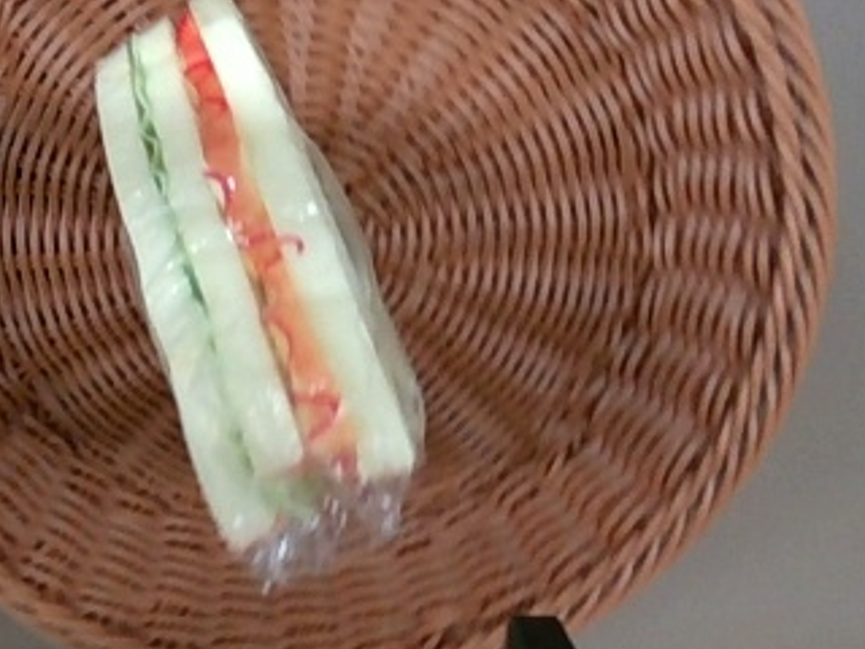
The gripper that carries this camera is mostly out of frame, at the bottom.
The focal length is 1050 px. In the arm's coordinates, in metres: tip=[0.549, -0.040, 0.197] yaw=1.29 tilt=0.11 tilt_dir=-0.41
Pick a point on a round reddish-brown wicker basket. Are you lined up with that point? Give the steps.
Round reddish-brown wicker basket: pixel (628, 174)
Where the gripper would land: (231, 434)
Gap right in the image ≈ 0.119 m
Gap up in the image ≈ 0.042 m
Image right, in the arm's axes = (cos(yaw), sin(yaw)) = (cos(1.29), sin(1.29)) = (0.277, 0.961)
Image up, in the arm's axes = (-sin(yaw), cos(yaw)) = (-0.961, 0.277)
Move = gap right × image right + gap up × image up = 0.119 × (0.277, 0.961) + 0.042 × (-0.961, 0.277) = (-0.007, 0.126) m
Goal = tip + move = (0.549, -0.040) + (-0.007, 0.126) = (0.542, 0.086) m
Distance to move = √((-0.007)² + 0.126²) = 0.126 m
Lined up (within 0.02 m)? 0.126 ≥ 0.02, so no
